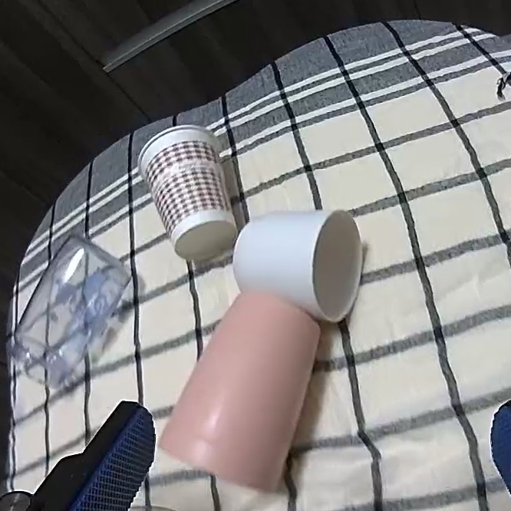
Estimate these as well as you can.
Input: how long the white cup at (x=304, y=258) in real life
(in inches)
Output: Approx. 3.3 in
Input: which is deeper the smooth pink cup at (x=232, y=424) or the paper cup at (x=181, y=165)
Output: The paper cup
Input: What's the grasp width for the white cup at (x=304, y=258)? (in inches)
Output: Approx. 2.2 in
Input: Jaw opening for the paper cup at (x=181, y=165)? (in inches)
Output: Approx. 2.3 in
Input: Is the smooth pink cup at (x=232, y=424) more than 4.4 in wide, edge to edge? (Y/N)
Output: N
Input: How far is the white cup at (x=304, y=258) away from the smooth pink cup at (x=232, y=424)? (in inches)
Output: Approx. 3.9 in
